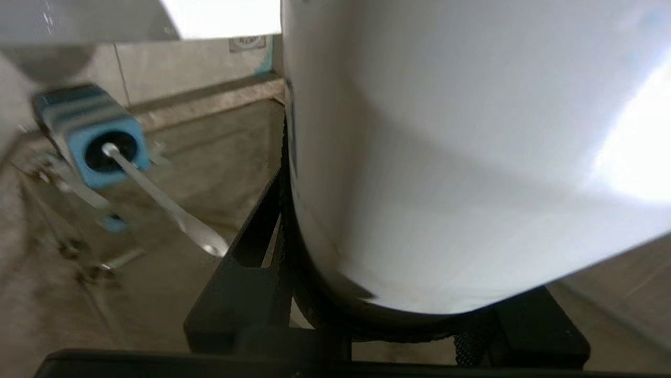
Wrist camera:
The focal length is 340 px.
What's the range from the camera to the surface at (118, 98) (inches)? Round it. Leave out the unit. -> 23
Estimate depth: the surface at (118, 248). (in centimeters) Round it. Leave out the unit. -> 46
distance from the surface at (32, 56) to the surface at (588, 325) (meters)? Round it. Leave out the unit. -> 0.83
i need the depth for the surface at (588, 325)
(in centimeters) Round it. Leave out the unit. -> 42
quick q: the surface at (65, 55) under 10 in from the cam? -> no
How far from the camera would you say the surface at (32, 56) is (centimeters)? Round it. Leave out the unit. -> 47
